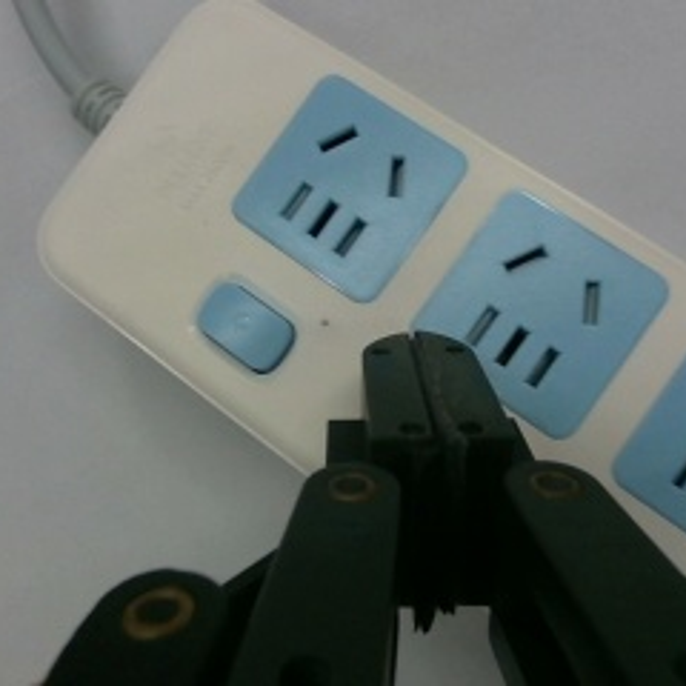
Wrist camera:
please estimate depth for the power strip -> 11.1 centimetres
Please determine how far apart the blue switch at x=247, y=327 and the power strip at x=498, y=307 are. -> 4.6 centimetres
What is the true length of the blue switch, not its size in pixels? -> 1.9 centimetres
What's the distance from my viewpoint to the blue switch? -> 11.5 centimetres
For the blue switch, is its width over 2.4 centimetres? -> no
